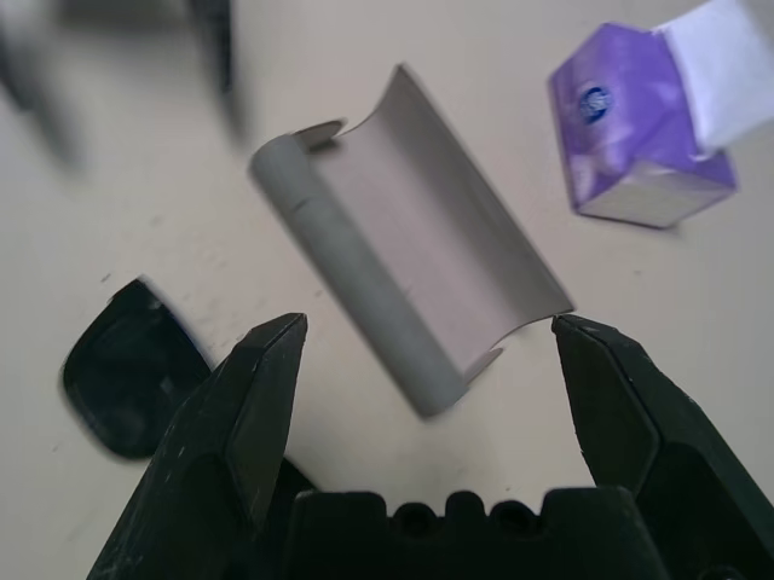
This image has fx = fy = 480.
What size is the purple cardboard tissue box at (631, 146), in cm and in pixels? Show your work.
True size ≈ 14.8 cm
Opposite edges: (580, 48), (672, 224)
Apparent size = √((672 - 580)² + (224 - 48)²) = 199 px
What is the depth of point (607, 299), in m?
0.326
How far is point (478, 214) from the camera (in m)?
0.252
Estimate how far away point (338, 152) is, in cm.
26.1
